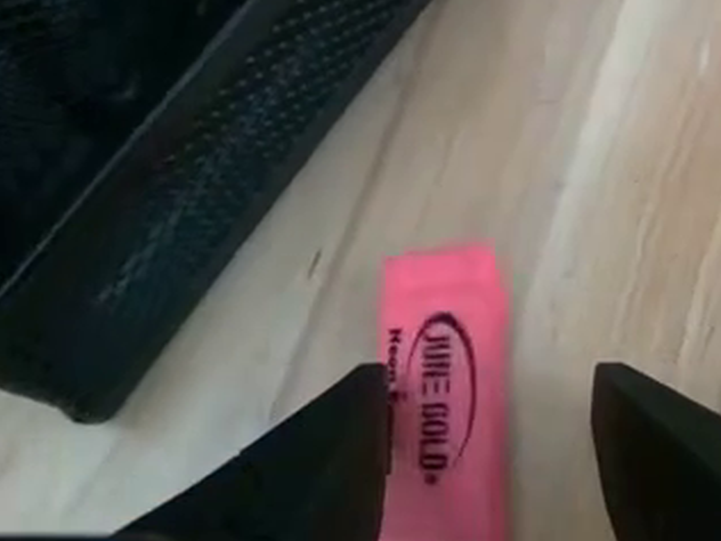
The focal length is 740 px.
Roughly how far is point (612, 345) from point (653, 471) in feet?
0.112

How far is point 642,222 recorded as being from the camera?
0.388ft

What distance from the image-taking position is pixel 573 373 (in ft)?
0.368

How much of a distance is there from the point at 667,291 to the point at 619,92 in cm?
3.8

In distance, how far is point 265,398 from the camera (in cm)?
12.3

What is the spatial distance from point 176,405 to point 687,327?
0.084 metres

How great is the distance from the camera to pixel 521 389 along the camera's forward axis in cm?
11.3

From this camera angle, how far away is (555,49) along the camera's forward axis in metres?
0.134

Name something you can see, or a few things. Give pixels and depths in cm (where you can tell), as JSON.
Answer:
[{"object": "black mesh organizer", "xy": [35, 126]}, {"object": "small pink eraser", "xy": [446, 414], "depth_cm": 10.8}]

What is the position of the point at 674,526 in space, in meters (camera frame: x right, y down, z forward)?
(0.034, 0.027, 0.076)

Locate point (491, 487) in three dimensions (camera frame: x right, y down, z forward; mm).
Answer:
(19, 31, 105)

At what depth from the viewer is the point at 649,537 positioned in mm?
83

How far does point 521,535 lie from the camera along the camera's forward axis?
106 mm

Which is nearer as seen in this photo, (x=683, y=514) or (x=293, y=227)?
(x=683, y=514)

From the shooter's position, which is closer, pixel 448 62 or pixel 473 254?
pixel 473 254

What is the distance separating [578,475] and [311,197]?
66 millimetres

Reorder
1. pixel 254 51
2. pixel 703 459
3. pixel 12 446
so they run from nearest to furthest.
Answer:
pixel 703 459 → pixel 254 51 → pixel 12 446

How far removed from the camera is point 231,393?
12.5 cm
